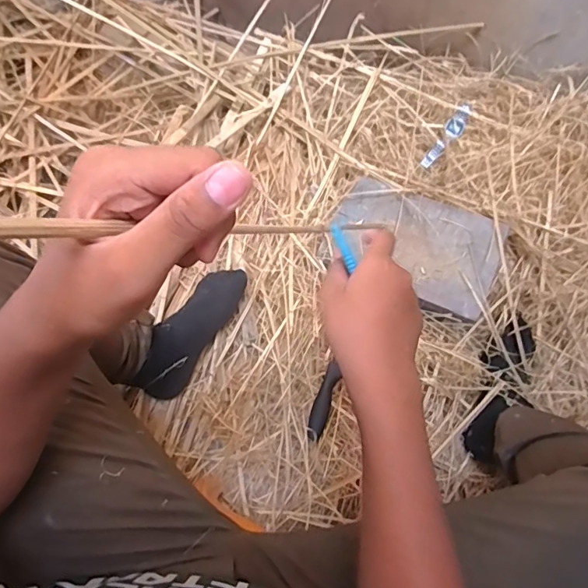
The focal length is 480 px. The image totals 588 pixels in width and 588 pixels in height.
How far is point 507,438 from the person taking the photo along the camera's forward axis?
0.630m

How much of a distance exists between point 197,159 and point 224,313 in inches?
23.73

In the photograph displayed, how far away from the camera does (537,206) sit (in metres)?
0.831

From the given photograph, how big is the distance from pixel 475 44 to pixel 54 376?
959mm

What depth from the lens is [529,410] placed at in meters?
0.660

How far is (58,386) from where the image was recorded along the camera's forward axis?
11.48 inches

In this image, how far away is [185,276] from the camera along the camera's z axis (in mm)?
877

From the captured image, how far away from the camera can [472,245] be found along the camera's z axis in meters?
0.767

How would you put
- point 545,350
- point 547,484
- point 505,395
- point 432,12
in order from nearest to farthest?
point 547,484, point 505,395, point 545,350, point 432,12

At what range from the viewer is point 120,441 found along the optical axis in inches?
16.84

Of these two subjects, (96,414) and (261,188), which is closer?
(96,414)

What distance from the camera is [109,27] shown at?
1106 millimetres

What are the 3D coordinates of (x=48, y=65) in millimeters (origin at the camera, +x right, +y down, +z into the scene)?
(-515, -478, 1021)

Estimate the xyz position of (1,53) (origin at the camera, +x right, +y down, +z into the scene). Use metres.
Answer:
(-0.603, -0.494, 1.004)

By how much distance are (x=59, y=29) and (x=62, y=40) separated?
7.0cm

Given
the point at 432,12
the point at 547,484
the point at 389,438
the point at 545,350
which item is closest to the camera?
the point at 389,438

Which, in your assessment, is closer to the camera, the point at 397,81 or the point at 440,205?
the point at 440,205

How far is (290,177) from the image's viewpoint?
93.5cm

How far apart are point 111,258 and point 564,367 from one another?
80.6 cm

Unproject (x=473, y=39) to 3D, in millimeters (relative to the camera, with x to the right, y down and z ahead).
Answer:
(339, -480, 912)

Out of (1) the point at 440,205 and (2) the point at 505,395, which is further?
(1) the point at 440,205

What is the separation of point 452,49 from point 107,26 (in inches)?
29.78

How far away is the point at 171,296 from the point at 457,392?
0.515 meters
